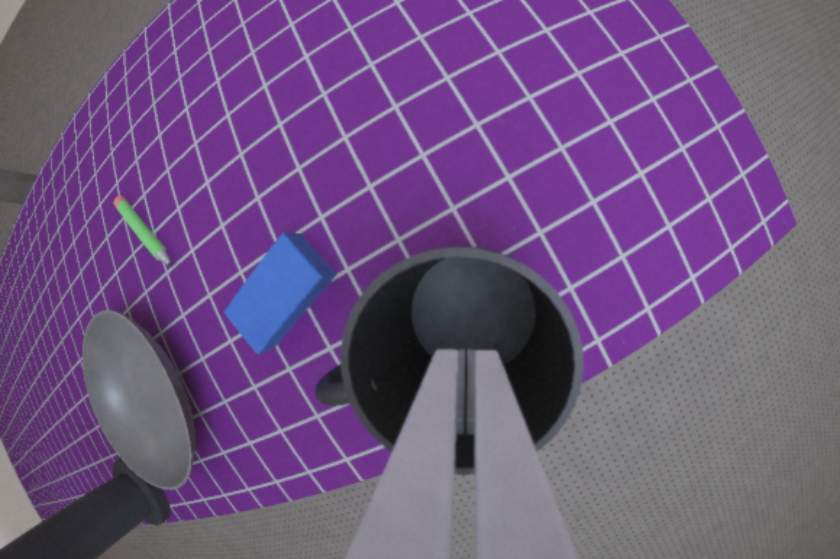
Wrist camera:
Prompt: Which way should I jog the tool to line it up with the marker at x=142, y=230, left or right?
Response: Left

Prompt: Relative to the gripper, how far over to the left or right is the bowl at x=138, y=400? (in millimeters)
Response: Left 330 mm

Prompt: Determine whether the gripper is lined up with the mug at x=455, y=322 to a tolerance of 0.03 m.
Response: No

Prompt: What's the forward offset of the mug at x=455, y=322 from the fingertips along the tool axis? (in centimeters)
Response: 10.9 cm

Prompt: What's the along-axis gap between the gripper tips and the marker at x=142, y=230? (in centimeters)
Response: 13.6 cm

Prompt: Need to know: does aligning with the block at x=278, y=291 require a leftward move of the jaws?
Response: Yes

